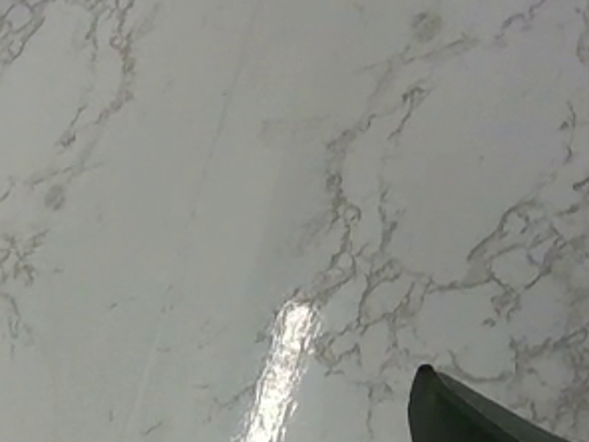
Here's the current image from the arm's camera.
The spot at pixel (532, 160) sits 31.8 centimeters from the camera.
Measured from the camera, the spot at pixel (472, 134) is 32.8 centimeters away.
The spot at pixel (251, 367) is at a depth of 33.5 centimeters.
In camera coordinates, the spot at pixel (351, 46) has a depth of 35.3 centimeters.
The depth of the spot at pixel (375, 399) is 31.5 centimeters.
The range from the camera to the spot at pixel (2, 325) is 38.1 centimeters.
The spot at pixel (58, 16) sits 41.2 centimeters from the camera.
The spot at pixel (251, 367) and the spot at pixel (351, 46) sit about 14.7 centimeters from each other.
